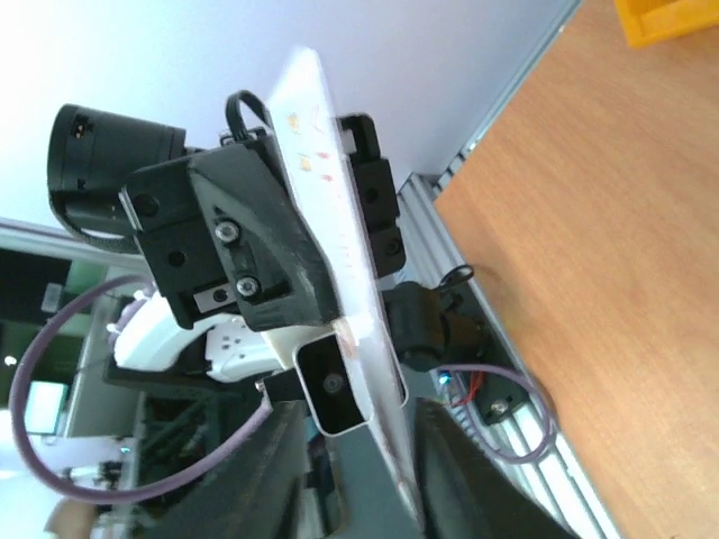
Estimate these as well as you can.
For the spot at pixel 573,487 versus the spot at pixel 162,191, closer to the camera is the spot at pixel 162,191.
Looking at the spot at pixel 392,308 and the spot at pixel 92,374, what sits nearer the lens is the spot at pixel 392,308.
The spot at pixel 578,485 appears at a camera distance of 40.8 centimetres.
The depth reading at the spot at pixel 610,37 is 47.0 centimetres.
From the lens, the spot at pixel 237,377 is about 50.7 centimetres away.
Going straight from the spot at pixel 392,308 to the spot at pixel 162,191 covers 33.3 centimetres.
